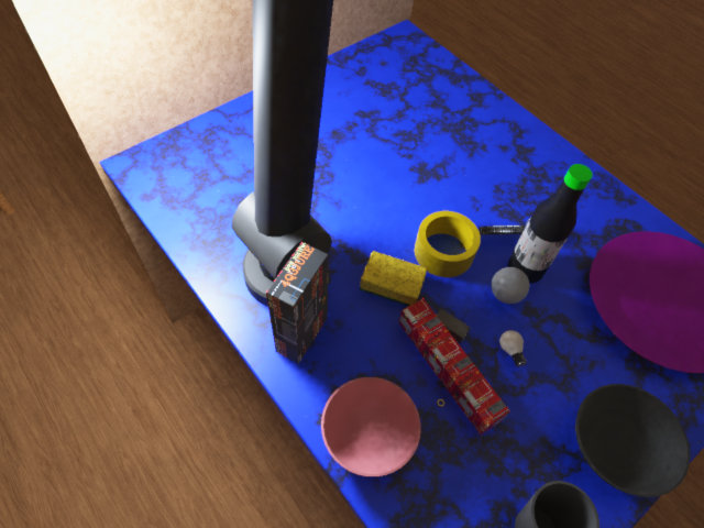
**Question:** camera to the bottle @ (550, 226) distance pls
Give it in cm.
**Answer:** 78.6

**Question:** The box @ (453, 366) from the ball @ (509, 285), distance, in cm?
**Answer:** 15.9

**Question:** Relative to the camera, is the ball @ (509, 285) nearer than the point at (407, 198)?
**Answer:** Yes

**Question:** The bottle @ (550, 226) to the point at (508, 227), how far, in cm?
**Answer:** 14.8

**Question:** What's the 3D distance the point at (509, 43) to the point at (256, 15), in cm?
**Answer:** 199.9

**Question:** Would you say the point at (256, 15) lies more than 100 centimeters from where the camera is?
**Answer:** No

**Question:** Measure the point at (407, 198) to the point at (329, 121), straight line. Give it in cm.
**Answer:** 23.3

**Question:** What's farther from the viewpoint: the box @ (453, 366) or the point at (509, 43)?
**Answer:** point at (509, 43)

